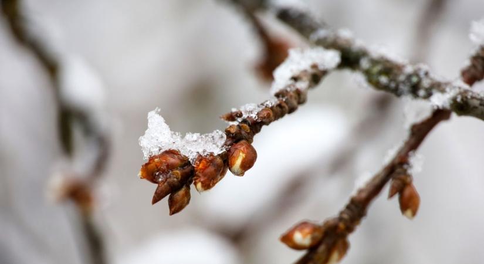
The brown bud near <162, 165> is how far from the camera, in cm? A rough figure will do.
Approx. 10cm.

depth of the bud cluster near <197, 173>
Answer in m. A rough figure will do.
Approx. 0.10m.

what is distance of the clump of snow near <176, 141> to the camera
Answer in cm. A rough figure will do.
Approx. 10cm.

